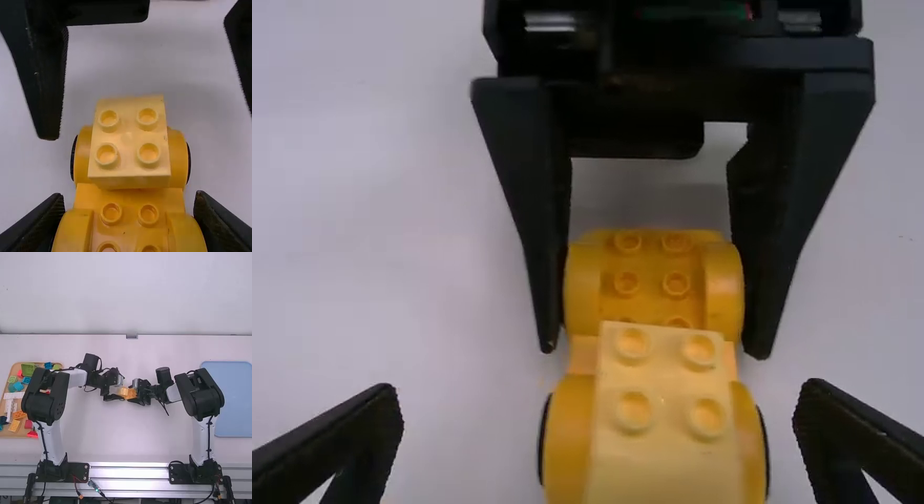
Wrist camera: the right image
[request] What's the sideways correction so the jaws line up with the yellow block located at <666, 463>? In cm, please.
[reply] right by 1.5
